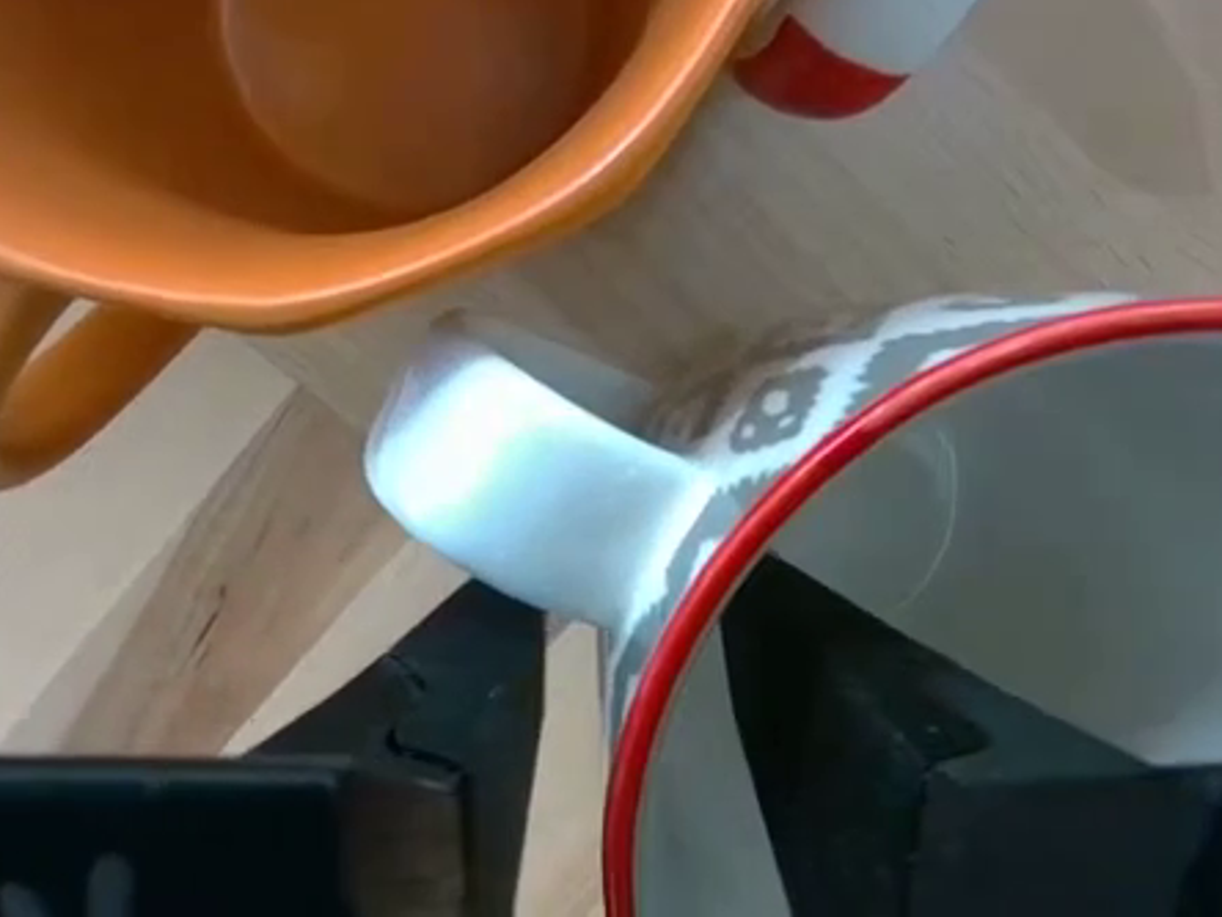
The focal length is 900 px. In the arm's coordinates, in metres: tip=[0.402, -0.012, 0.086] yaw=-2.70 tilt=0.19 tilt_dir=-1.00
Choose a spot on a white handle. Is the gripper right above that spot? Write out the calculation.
White handle: pixel (518, 480)
Where the gripper would land: (647, 584)
Offset right in the picture: about -0.013 m
Offset up in the picture: about 0.019 m
Picture right, in the arm's axes = (cos(yaw), sin(yaw)) = (cos(-2.70), sin(-2.70)) = (-0.904, -0.427)
Picture up, in the arm's axes = (-sin(yaw), cos(yaw)) = (0.427, -0.904)
Move = offset right * picture right + offset up * picture up = -0.013 * (-0.904, -0.427) + 0.019 * (0.427, -0.904) = (0.020, -0.012) m
Target = tip + move = (0.402, -0.012) + (0.020, -0.012) = (0.422, -0.024) m
Distance to move = sqrt(0.020^2 + (-0.012)^2) = 0.023 m
Lined up (within 0.02 m)? 0.023 >= 0.02, so no
